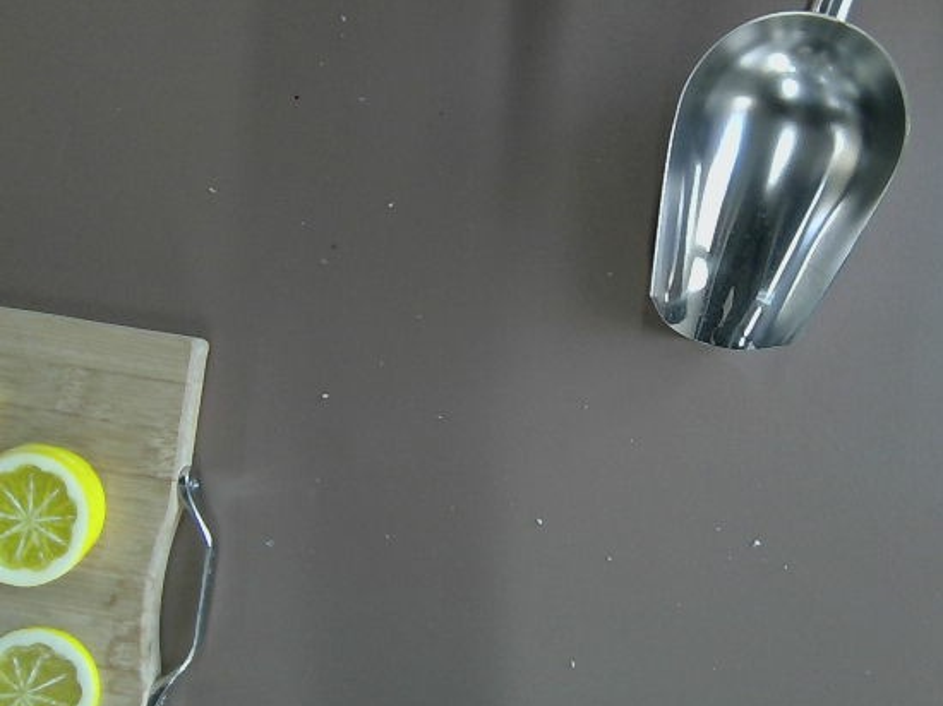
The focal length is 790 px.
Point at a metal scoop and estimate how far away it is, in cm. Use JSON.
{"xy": [791, 120], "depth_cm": 35.0}
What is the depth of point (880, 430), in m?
0.375
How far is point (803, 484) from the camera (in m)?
0.376
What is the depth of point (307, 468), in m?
0.378
